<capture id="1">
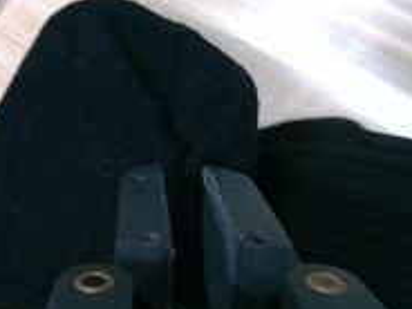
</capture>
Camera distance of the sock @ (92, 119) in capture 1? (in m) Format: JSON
{"value_m": 0.109}
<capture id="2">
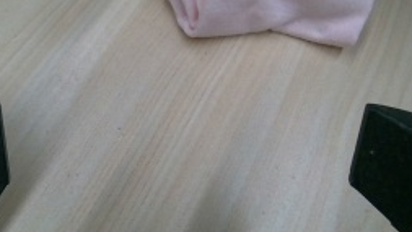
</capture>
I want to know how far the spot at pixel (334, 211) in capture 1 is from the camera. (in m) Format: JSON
{"value_m": 0.138}
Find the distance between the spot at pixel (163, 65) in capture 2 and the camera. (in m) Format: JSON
{"value_m": 0.161}
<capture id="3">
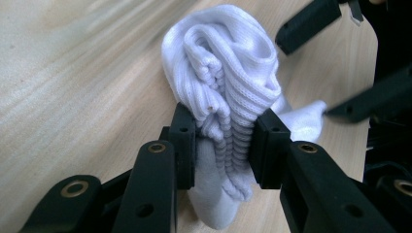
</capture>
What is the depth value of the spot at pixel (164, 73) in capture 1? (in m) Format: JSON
{"value_m": 0.116}
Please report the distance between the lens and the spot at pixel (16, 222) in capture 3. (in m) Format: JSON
{"value_m": 0.077}
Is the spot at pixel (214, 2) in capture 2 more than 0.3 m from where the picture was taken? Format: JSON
{"value": false}
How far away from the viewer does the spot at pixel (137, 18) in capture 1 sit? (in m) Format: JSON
{"value_m": 0.118}
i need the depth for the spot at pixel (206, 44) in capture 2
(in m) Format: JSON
{"value_m": 0.170}
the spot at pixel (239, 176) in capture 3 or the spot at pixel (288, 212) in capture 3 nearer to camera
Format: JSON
{"value": "spot at pixel (288, 212) in capture 3"}
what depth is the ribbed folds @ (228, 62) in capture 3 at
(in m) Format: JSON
{"value_m": 0.085}
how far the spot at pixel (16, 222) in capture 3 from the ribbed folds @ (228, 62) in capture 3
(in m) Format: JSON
{"value_m": 0.099}
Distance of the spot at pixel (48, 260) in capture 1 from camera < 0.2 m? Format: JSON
{"value": true}
